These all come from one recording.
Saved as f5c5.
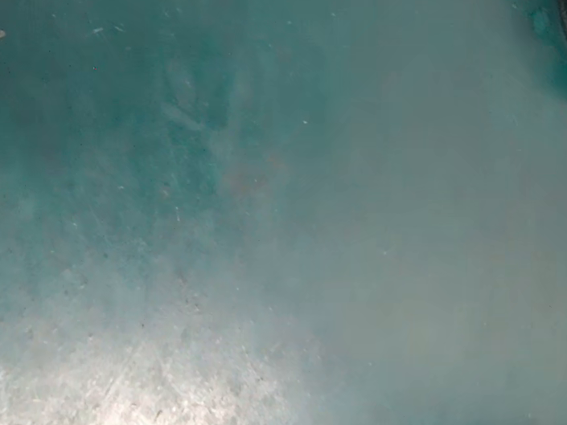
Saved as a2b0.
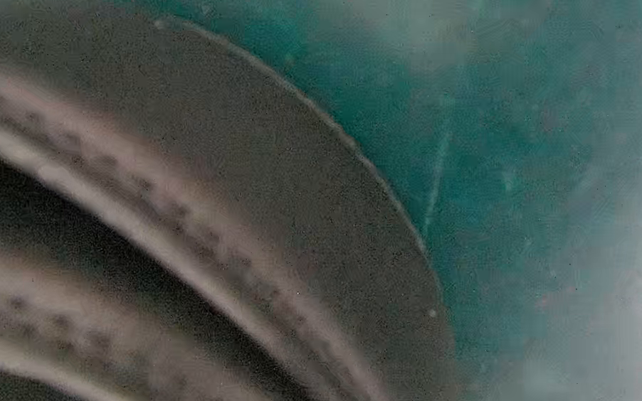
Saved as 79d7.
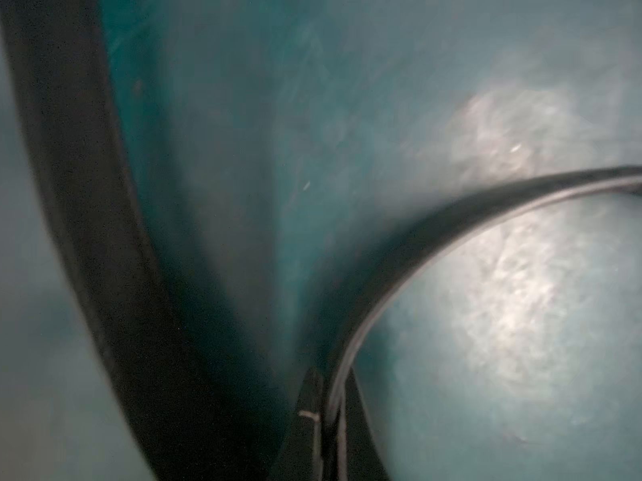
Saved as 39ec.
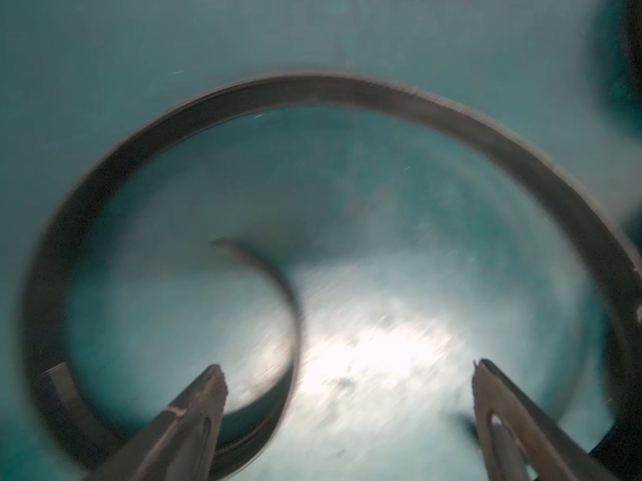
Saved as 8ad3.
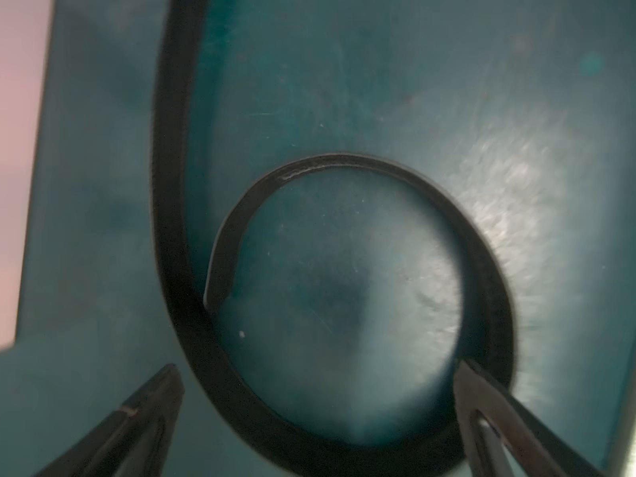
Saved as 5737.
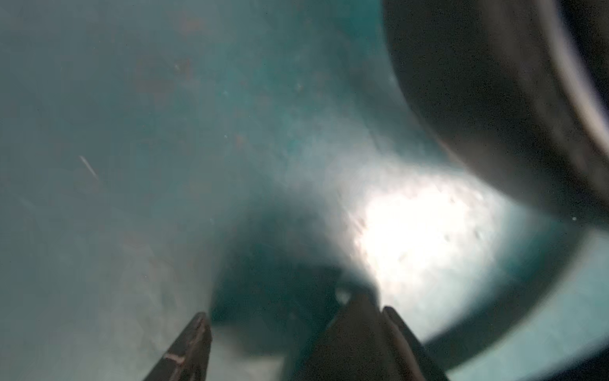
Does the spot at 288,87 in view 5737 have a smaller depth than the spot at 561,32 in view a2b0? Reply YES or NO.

NO

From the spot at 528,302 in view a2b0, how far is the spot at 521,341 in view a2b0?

0.4 inches

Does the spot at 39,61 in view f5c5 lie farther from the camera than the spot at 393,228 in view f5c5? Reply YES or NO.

NO

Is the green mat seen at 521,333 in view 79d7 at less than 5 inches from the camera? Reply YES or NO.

YES

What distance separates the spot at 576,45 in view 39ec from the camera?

8.2 inches

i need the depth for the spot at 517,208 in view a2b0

2.9 inches

